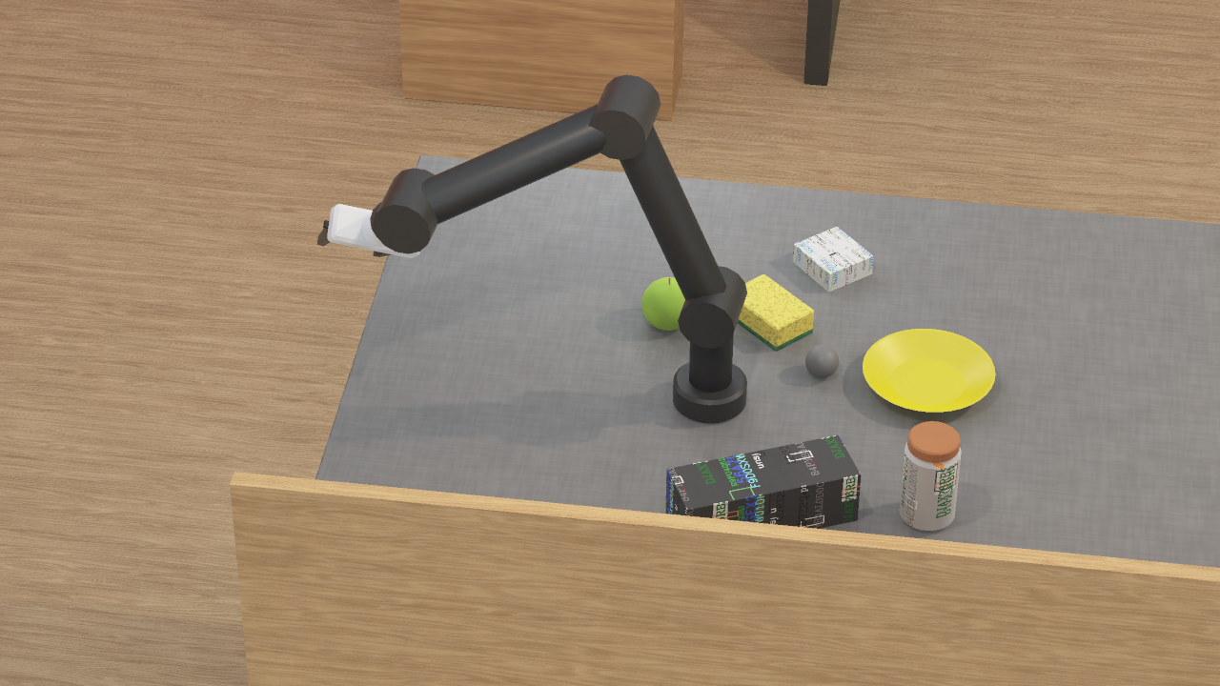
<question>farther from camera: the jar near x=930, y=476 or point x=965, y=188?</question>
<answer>point x=965, y=188</answer>
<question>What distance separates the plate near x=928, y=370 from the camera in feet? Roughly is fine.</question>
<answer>12 feet</answer>
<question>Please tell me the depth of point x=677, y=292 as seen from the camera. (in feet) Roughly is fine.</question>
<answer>12 feet</answer>
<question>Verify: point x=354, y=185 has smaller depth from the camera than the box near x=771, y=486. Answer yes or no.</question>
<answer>no</answer>
